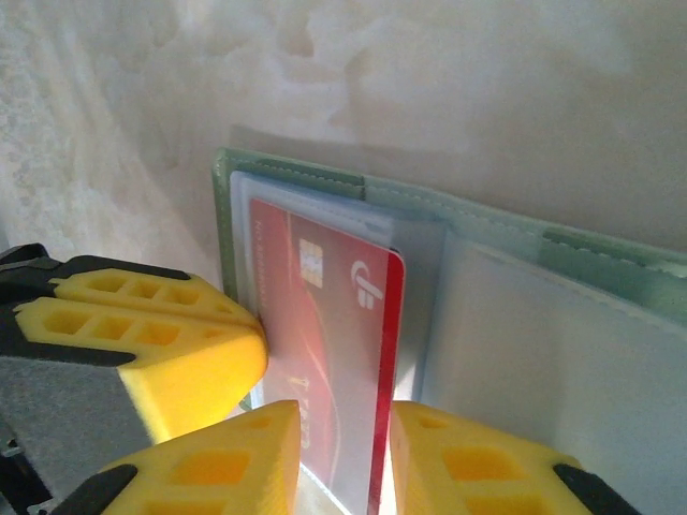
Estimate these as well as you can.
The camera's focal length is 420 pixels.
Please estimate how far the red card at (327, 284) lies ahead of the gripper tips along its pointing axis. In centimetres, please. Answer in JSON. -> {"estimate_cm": 2}
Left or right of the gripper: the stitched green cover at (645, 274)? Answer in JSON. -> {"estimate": "right"}
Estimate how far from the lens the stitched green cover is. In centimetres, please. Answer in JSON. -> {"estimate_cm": 7}
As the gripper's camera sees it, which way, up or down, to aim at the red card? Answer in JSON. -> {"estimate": "up"}
